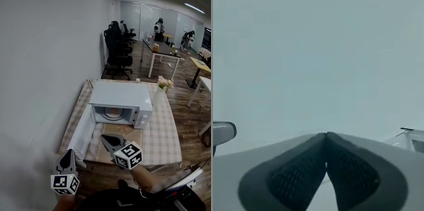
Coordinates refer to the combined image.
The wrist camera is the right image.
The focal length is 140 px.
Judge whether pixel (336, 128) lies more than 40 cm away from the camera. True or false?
true

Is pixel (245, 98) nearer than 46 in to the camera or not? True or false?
true

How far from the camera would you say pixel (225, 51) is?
47 cm

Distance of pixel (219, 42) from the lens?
45 cm

